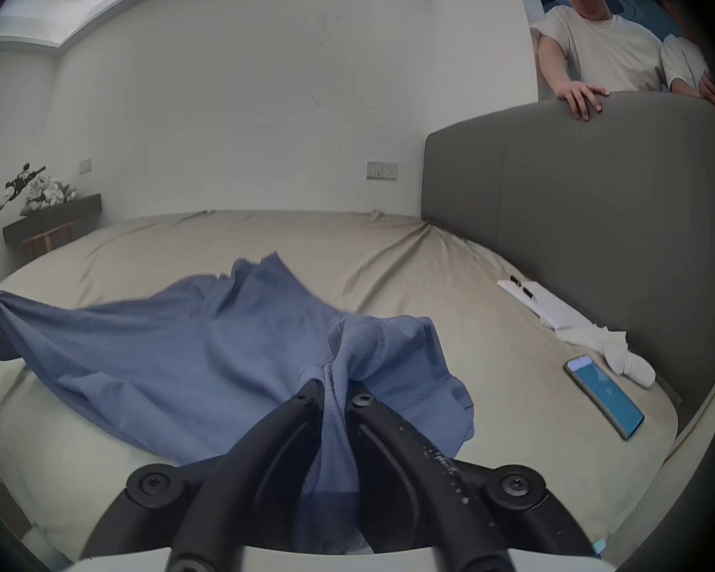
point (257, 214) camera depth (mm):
1174
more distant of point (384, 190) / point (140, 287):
point (384, 190)
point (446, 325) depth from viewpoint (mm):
369
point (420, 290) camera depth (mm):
478
